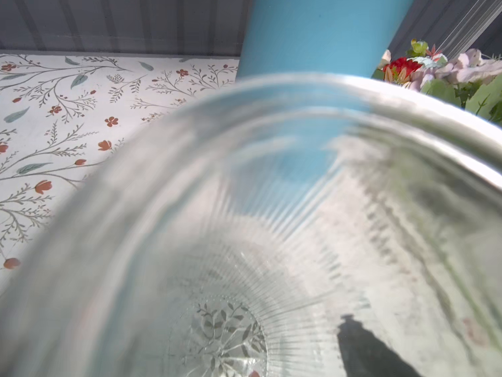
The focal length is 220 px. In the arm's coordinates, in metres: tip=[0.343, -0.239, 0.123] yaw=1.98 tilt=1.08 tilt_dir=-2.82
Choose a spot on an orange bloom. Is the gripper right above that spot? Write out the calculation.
Orange bloom: at (43, 185)
Spot straight below the gripper: (209, 346)
Gap right in the image ≈ -0.177 m
Gap up in the image ≈ 0.134 m
Image right, in the arm's axes = (cos(yaw), sin(yaw)) = (cos(1.98), sin(1.98)) = (-0.398, 0.917)
Image up, in the arm's axes = (-sin(yaw), cos(yaw)) = (-0.917, -0.398)
Move = gap right * image right + gap up * image up = -0.177 * (-0.398, 0.917) + 0.134 * (-0.917, -0.398) = (-0.052, -0.216) m
New position = tip + move = (0.343, -0.239) + (-0.052, -0.216) = (0.291, -0.455) m
Length of the move = sqrt((-0.052)^2 + (-0.216)^2) = 0.222 m
Lined up (within 0.02 m)? 0.222 >= 0.02, so no
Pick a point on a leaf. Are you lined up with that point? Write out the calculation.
Leaf: at (12, 117)
Spot straight below the gripper: (209, 346)
Gap right in the image ≈ -0.246 m
Gap up in the image ≈ 0.220 m
Image right, in the arm's axes = (cos(yaw), sin(yaw)) = (cos(1.98), sin(1.98)) = (-0.398, 0.917)
Image up, in the arm's axes = (-sin(yaw), cos(yaw)) = (-0.917, -0.398)
Move = gap right * image right + gap up * image up = -0.246 * (-0.398, 0.917) + 0.220 * (-0.917, -0.398) = (-0.104, -0.313) m
New position = tip + move = (0.343, -0.239) + (-0.104, -0.313) = (0.239, -0.552) m
Length of the move = sqrt((-0.104)^2 + (-0.313)^2) = 0.330 m
Lined up (within 0.02 m)? 0.330 >= 0.02, so no
